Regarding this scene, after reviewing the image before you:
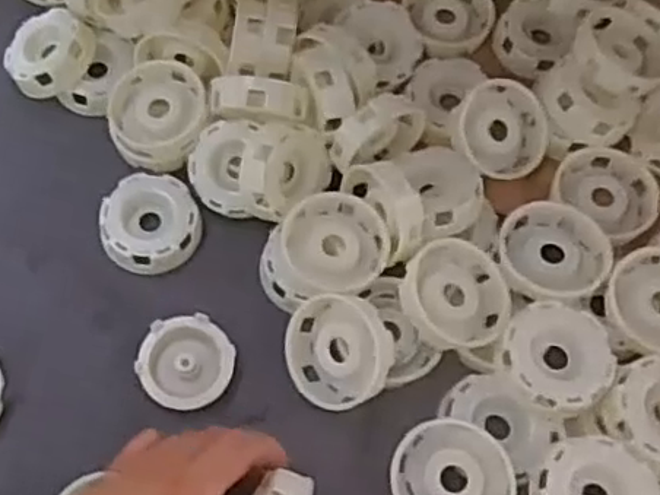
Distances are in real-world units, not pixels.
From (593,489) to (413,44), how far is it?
1.033 ft

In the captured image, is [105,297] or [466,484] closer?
[466,484]

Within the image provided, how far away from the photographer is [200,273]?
58.0 cm

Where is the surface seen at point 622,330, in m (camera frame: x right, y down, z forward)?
(0.172, 0.049, 0.548)

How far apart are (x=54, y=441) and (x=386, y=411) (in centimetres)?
20.0

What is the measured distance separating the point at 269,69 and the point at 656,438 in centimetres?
32.3

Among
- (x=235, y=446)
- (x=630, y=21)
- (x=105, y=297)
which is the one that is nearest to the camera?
(x=235, y=446)

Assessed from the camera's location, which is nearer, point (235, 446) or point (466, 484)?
point (235, 446)

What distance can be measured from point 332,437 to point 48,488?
16.9 centimetres

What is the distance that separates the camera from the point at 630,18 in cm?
63.2

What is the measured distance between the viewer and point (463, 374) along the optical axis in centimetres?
55.0

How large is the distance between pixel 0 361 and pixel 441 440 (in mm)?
272

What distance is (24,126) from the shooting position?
2.039ft

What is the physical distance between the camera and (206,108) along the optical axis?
1.908 ft

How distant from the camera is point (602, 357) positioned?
53.1 cm

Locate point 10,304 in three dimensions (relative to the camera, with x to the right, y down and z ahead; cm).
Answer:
(-21.0, 3.8, 56.9)

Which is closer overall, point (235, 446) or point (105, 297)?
point (235, 446)

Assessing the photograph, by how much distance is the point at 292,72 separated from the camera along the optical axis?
23.44 inches

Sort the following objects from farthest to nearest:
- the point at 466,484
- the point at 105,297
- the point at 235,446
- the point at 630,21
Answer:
the point at 630,21
the point at 105,297
the point at 466,484
the point at 235,446

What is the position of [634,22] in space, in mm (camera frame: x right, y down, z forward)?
(211, -157, 630)

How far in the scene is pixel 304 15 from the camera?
2.060 ft

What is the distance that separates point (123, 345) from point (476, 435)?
223 mm

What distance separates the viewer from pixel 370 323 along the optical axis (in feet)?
1.697
